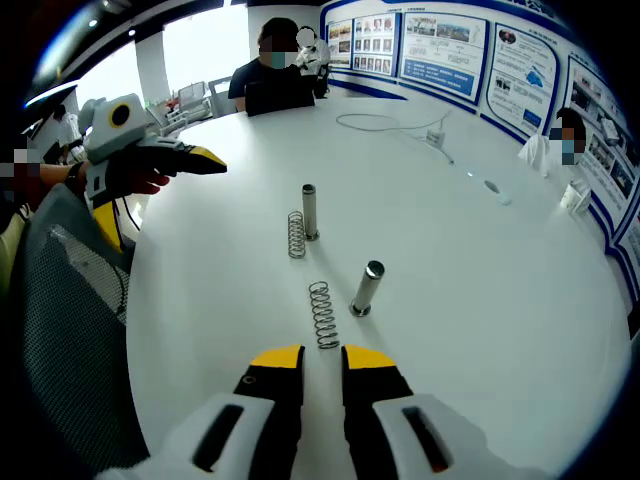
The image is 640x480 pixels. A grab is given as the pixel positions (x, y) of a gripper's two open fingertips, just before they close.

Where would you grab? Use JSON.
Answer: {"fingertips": [[292, 208], [325, 205]]}

